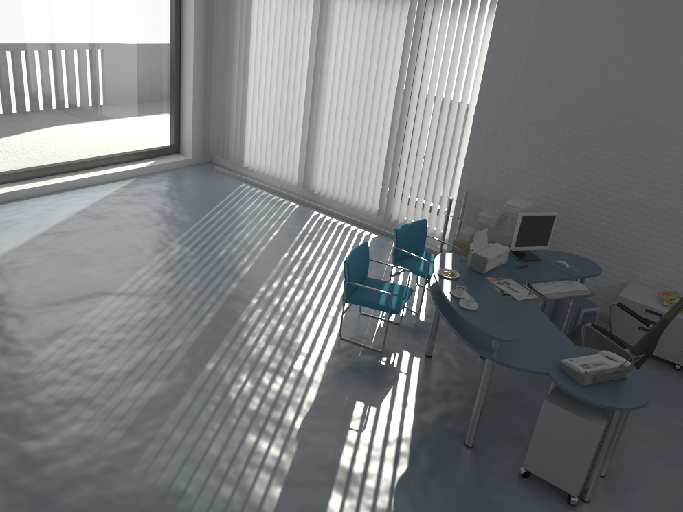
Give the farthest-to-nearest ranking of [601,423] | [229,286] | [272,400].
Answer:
[229,286]
[272,400]
[601,423]

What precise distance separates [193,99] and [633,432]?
270 inches

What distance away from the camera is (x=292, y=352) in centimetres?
486

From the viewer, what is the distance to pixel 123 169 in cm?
812

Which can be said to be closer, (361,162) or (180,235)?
(180,235)

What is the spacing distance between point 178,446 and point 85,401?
30.3 inches

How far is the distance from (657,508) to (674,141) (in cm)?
309

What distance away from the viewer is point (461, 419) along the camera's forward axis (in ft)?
14.3

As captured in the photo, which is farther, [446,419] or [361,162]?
[361,162]

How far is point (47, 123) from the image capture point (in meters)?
7.35

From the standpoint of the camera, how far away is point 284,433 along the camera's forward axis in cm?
400

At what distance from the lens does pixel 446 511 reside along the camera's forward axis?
3560 millimetres

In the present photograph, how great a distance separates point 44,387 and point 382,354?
2.51 metres

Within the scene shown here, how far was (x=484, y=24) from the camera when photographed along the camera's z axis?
6566 millimetres

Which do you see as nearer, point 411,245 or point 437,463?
point 437,463

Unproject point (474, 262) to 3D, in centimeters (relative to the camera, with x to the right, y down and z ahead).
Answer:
(105, 5, 482)

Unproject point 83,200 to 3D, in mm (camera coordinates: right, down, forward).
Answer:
(-3065, -657, 7220)

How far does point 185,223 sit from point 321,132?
6.68 ft

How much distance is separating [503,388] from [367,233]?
304 cm

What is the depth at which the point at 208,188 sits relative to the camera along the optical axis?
26.7 ft

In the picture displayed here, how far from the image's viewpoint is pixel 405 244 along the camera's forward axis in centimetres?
578

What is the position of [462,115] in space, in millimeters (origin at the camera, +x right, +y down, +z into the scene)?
(1284, -1496, 6496)

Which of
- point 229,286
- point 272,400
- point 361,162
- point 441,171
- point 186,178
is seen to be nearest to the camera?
point 272,400
